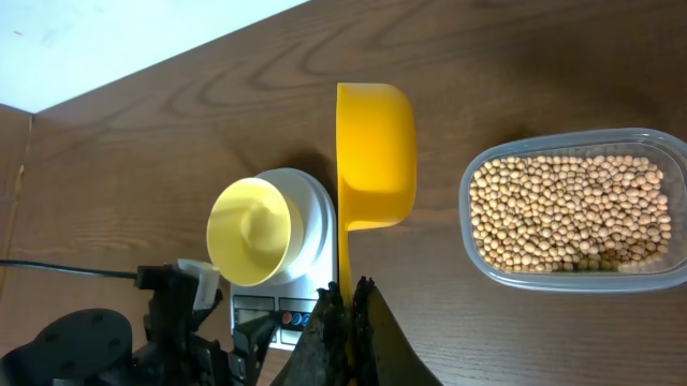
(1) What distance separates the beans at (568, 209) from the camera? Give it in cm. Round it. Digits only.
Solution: 28
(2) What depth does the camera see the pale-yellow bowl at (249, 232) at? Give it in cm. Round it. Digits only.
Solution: 43
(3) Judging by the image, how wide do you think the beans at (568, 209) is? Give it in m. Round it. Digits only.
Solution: 0.09
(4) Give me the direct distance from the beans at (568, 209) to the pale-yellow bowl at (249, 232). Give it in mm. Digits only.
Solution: 335
